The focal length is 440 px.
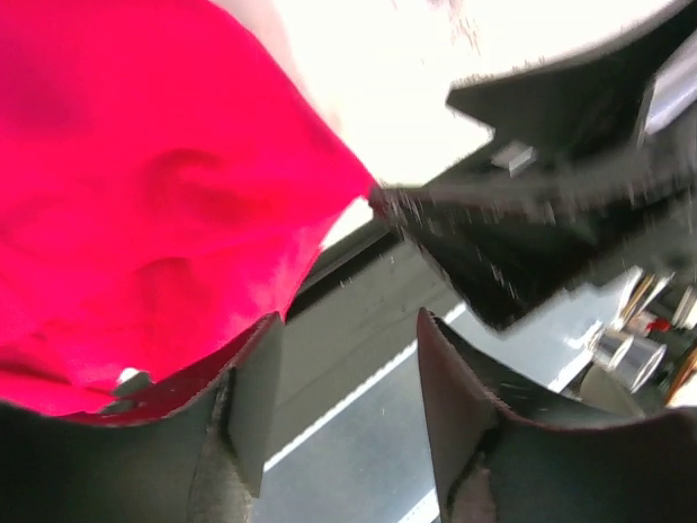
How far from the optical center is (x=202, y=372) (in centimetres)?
9.2

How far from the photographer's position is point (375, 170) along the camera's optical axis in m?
0.274

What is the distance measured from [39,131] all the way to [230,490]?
13.0 cm

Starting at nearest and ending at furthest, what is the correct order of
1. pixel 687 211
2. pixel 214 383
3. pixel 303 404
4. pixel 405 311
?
pixel 214 383
pixel 687 211
pixel 303 404
pixel 405 311

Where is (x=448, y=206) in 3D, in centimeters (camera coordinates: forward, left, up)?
(16.5, -3.7, 2.0)

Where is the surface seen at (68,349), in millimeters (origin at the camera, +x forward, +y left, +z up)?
(181, 116, -37)

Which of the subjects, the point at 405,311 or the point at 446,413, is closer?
the point at 446,413

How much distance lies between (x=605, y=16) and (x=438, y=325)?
1.164 feet

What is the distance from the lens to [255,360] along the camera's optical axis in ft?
0.347

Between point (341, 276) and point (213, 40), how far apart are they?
0.175 meters

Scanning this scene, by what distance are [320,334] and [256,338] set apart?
7.98 inches

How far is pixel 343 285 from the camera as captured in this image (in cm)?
30.6

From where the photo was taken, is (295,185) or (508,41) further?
(508,41)

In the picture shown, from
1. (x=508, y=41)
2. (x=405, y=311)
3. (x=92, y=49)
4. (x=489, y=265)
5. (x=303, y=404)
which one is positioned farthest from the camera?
(x=405, y=311)

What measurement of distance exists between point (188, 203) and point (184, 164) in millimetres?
16

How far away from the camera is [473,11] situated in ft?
0.857

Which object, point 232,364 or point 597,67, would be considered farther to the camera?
point 597,67

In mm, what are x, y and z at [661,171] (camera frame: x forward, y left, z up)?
(108, -78, 22)

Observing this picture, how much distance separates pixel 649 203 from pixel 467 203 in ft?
0.185

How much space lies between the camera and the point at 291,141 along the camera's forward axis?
0.188 metres

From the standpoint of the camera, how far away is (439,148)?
0.989ft

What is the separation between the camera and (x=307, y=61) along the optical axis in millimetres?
213

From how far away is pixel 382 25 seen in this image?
0.228 metres
